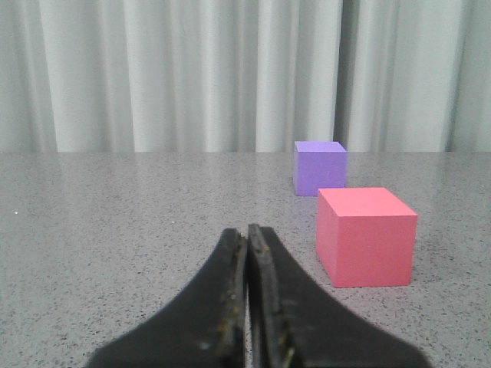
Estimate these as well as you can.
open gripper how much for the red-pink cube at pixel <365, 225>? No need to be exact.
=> Probably around 83 mm.
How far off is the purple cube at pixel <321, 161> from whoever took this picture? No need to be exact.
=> Estimated at 475 mm.
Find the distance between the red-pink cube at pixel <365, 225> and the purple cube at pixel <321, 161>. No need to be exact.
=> Looks like 198 mm.
